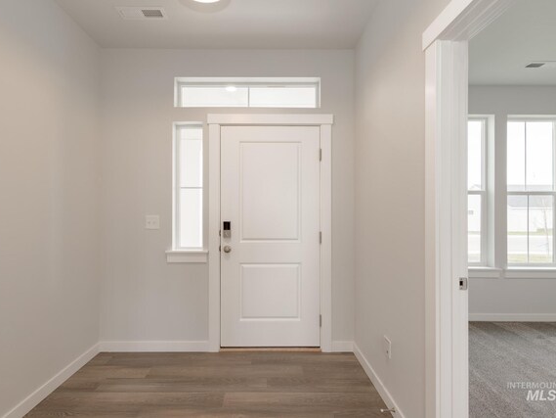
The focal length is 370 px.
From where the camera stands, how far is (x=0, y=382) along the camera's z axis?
81.9 inches

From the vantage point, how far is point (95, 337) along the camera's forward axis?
127 inches

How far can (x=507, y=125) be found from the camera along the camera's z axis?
4469 millimetres

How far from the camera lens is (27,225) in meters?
2.32

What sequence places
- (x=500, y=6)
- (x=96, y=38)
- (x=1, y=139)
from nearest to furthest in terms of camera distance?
(x=500, y=6) → (x=1, y=139) → (x=96, y=38)

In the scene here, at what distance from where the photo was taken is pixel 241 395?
255 cm

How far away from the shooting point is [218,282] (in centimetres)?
334

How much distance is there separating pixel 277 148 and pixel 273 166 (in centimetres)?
17

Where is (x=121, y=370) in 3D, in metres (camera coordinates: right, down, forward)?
(-1.25, 1.29, 2.93)

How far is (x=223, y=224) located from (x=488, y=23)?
2.44 m

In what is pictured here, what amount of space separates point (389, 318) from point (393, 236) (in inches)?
21.7

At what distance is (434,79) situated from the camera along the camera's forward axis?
178cm

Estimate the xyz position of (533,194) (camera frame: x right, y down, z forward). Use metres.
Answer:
(3.02, -0.17, 4.51)

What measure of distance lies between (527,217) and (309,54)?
328 cm

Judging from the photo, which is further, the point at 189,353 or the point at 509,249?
the point at 509,249

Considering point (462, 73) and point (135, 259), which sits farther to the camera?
point (135, 259)

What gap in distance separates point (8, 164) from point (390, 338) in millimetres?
2590

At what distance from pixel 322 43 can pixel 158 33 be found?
1401 millimetres

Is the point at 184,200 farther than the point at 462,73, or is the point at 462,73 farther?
the point at 184,200

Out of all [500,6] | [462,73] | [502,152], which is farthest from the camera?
[502,152]

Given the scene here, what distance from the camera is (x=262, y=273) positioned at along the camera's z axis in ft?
11.2

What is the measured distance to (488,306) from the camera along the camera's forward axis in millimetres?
4378

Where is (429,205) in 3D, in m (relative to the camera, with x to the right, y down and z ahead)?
(0.74, -0.02, 1.83)
